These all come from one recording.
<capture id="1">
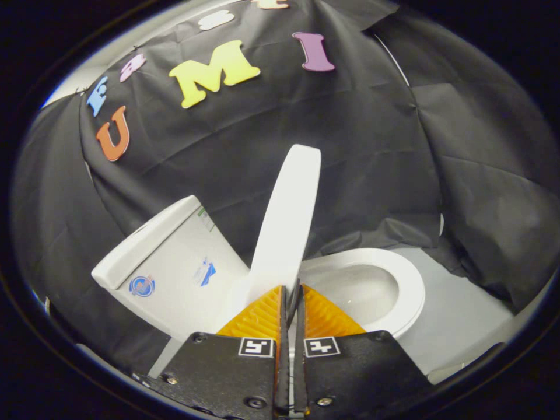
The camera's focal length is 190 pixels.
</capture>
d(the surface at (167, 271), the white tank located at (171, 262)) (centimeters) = 2.5
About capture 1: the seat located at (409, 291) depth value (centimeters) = 31.4
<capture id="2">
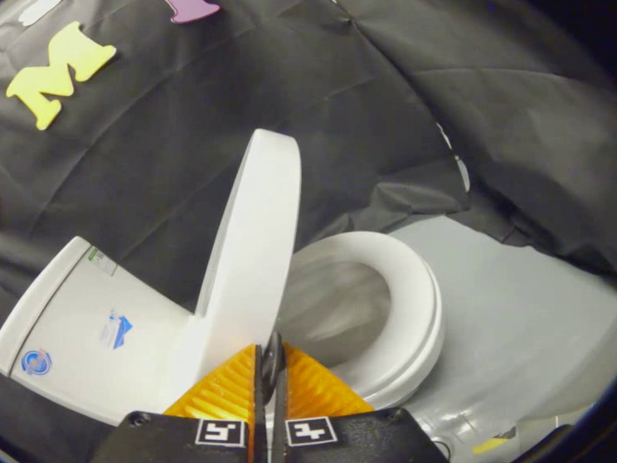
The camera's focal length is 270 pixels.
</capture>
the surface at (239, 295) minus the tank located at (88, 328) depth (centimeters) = -16.9
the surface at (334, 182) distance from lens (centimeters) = 101.4
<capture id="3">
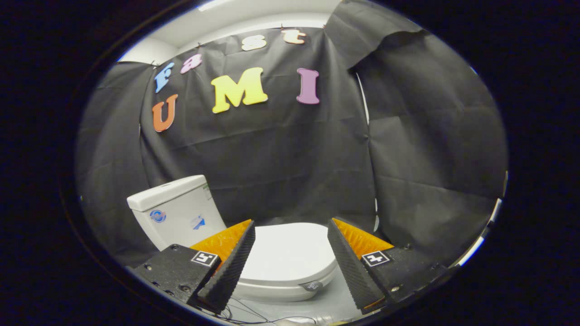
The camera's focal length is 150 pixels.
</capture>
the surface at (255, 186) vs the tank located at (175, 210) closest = tank located at (175, 210)
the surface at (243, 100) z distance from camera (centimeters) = 85.9
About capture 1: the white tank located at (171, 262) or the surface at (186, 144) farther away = surface at (186, 144)
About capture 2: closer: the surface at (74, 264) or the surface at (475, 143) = surface at (74, 264)
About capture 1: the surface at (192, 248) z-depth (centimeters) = 40.1
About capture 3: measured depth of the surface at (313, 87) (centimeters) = 87.4
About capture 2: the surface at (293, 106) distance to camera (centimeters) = 80.5
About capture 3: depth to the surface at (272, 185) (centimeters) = 103.0
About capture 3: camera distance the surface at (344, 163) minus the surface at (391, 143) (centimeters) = 32.4
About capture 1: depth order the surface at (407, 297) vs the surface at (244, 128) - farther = surface at (244, 128)
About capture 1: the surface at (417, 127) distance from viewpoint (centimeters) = 65.0
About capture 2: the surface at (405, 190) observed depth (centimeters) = 102.6
